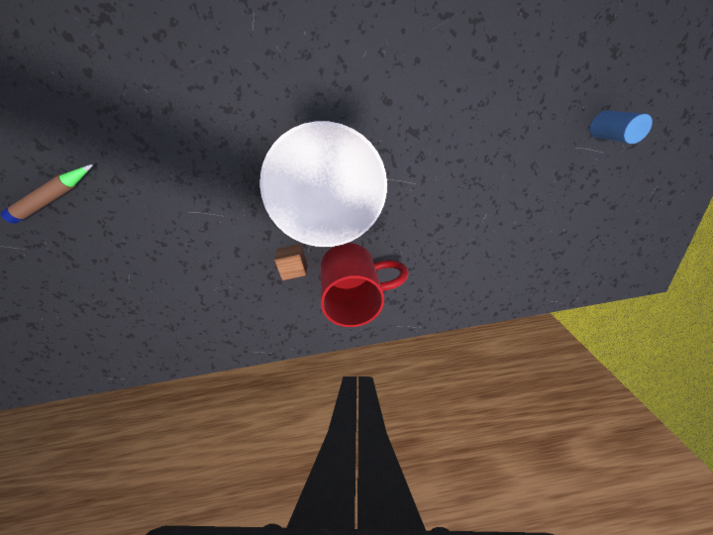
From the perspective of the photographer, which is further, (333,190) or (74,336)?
(74,336)

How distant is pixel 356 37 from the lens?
28.7 centimetres

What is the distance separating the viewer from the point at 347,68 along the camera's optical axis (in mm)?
299

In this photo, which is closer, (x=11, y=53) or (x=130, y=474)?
(x=11, y=53)

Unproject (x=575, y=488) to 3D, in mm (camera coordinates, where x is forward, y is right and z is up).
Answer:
(495, 355, -358)

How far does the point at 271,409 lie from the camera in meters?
0.694

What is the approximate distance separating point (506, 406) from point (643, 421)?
9.13 inches

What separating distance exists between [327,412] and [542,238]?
540 mm

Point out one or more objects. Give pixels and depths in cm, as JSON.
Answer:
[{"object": "marker", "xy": [44, 195], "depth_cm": 31.3}, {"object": "block", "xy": [291, 262], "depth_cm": 36.5}, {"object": "bowl", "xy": [323, 183], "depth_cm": 34.9}, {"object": "cylinder", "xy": [621, 126], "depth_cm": 31.5}, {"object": "mug", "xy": [355, 293], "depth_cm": 41.4}]

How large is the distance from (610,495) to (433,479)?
271 millimetres

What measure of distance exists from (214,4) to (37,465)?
94.5 centimetres

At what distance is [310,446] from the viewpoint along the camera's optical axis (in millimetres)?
612

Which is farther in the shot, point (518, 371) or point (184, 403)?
point (184, 403)

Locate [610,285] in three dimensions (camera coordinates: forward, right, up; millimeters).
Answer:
(481, 399, -29)

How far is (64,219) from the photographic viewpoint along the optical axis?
34.2cm

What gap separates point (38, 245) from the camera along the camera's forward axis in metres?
0.354

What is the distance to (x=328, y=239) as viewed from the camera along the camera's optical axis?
0.365 m

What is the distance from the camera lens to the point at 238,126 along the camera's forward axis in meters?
0.314
